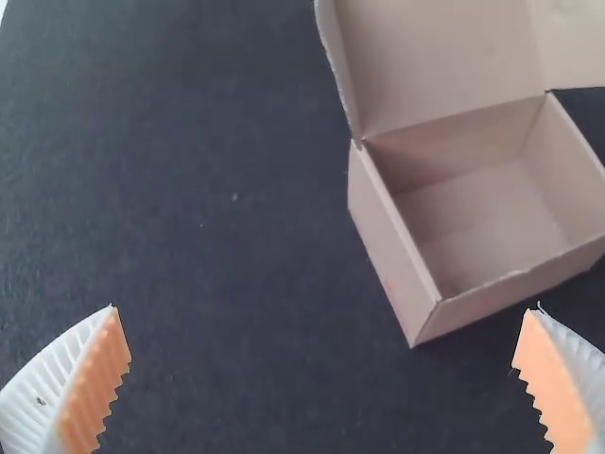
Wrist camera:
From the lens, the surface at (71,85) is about 20 in away.
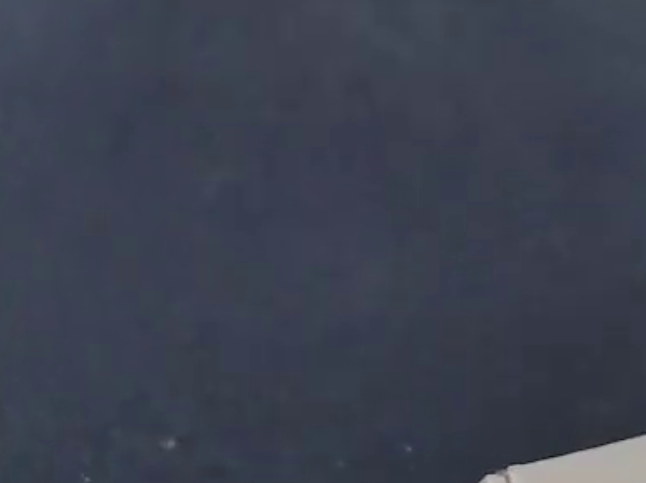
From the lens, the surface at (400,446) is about 15 in away.
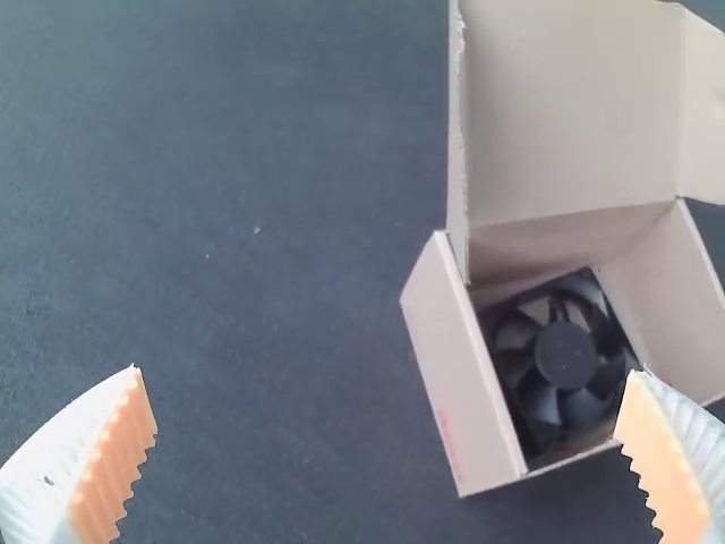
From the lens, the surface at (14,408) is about 12 in away.
